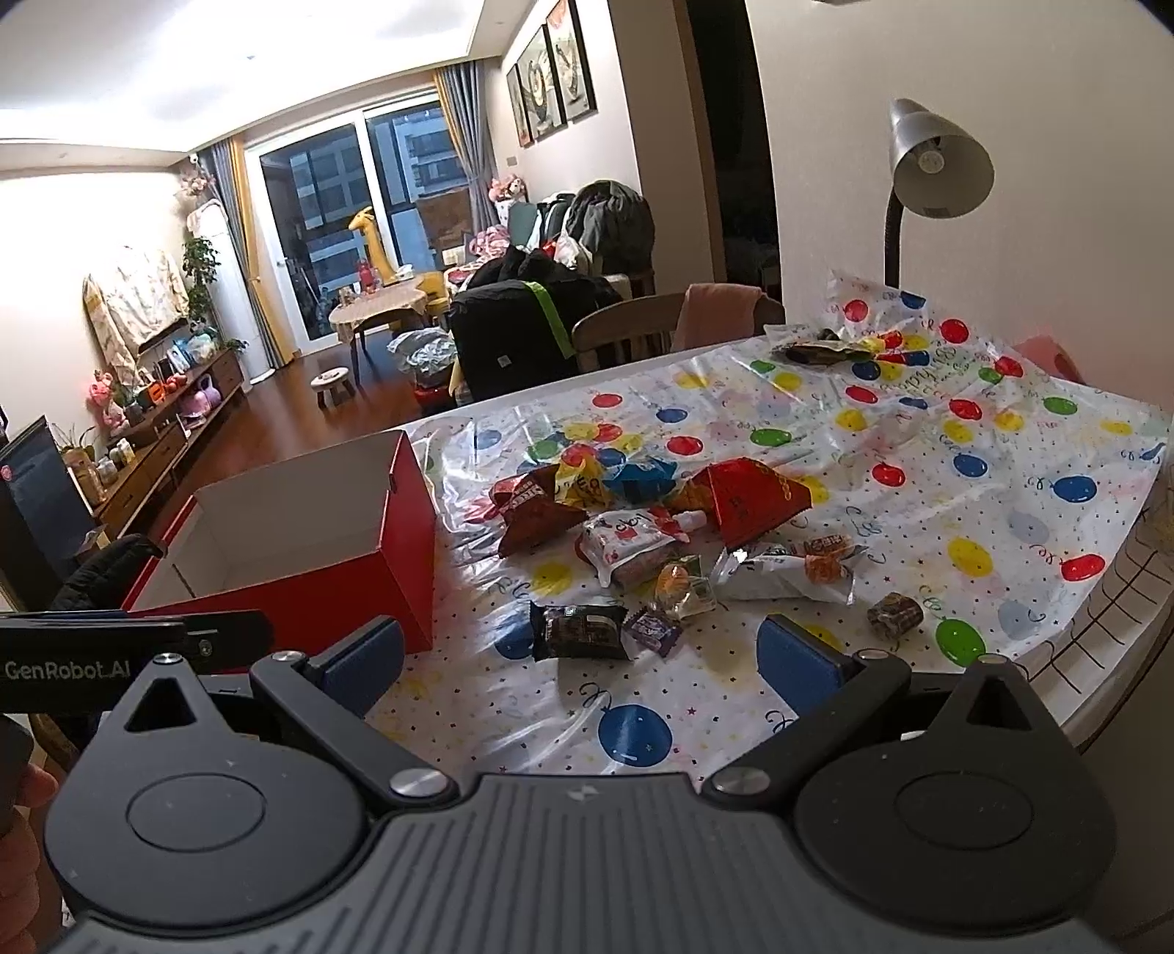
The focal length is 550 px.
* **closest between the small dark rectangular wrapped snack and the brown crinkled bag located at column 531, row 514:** the small dark rectangular wrapped snack
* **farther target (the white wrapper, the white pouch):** the white pouch
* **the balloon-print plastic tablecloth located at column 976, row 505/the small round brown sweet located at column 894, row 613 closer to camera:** the small round brown sweet
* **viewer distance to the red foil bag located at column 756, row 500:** 0.445 m
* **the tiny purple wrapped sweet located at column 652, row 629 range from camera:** 0.396 m
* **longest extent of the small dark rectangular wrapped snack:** 0.067 m
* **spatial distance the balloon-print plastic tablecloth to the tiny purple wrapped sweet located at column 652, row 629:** 0.346 m
